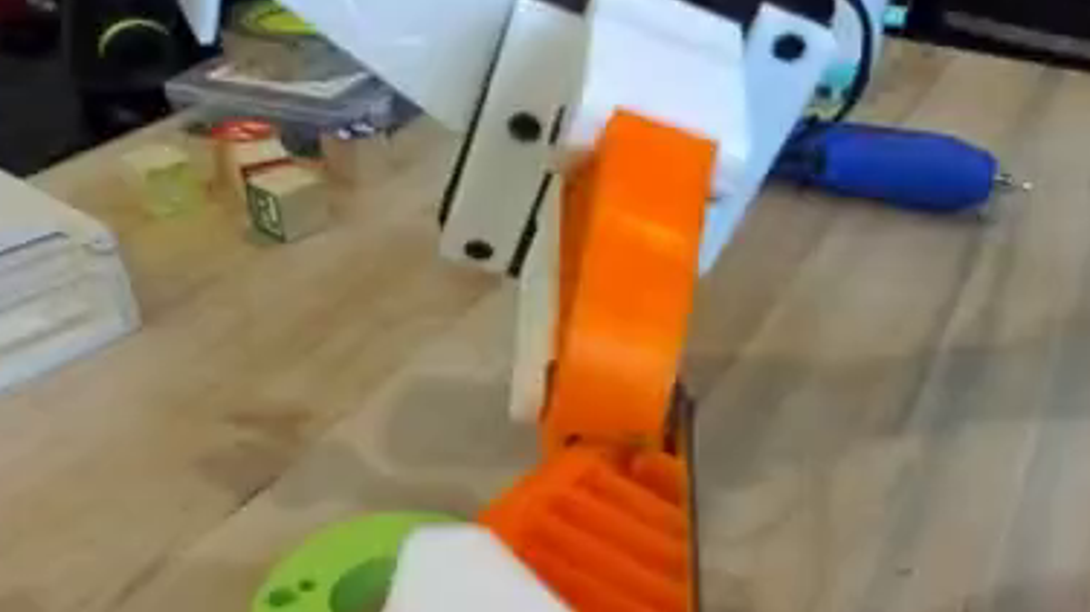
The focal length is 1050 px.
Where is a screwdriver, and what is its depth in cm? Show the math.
Position in the image: (903, 166)
Edges: (898, 203), (908, 131)
Apparent span = sqrt((908 - 898)**2 + (203 - 131)**2) = 73 px
Real span ~ 4.3 cm
Distance from the camera = focal length * real span / apparent span = 1050 * 4.3 / 73 = 61.8 cm
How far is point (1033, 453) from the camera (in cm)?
47.3
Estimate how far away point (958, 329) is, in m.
0.555
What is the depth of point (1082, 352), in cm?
54.3
